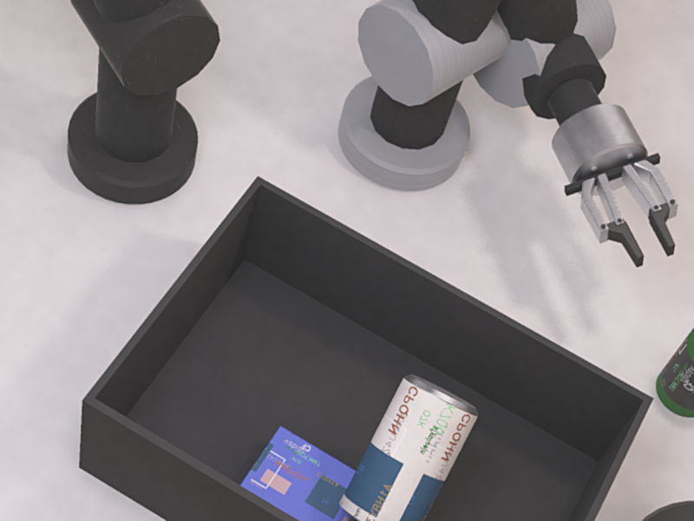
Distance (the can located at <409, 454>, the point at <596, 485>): 6.5 inches.
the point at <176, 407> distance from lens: 48.0 inches.
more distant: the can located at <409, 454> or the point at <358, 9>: The point at <358, 9>.
